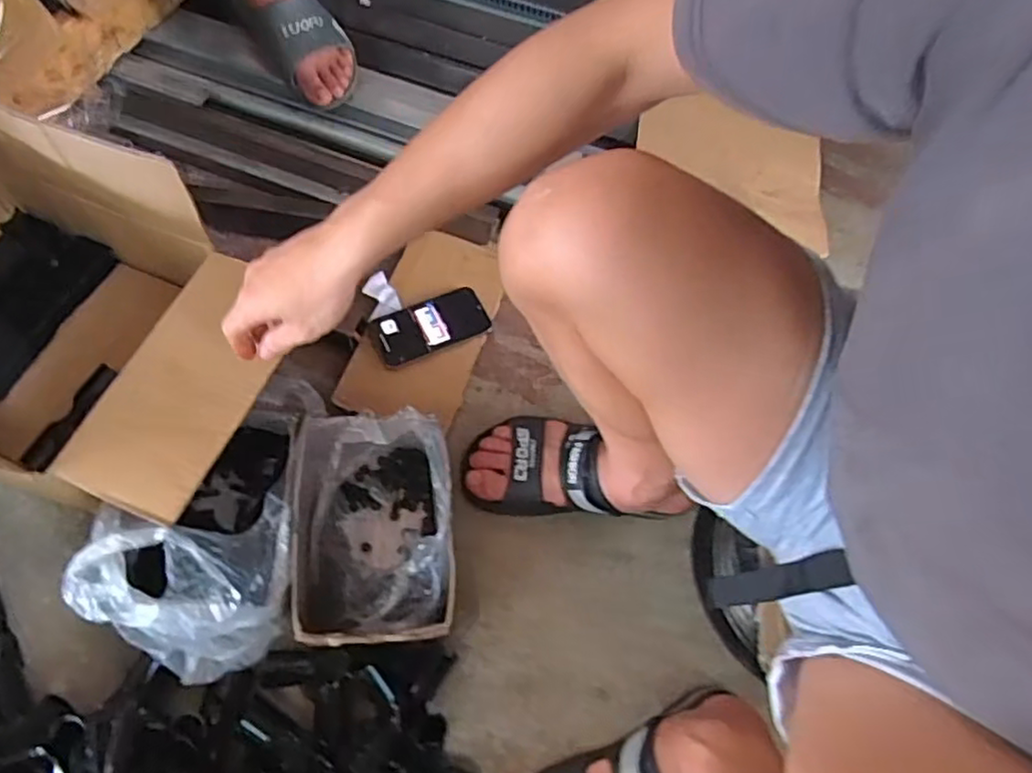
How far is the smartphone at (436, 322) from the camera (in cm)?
81.6
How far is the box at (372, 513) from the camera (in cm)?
67.0
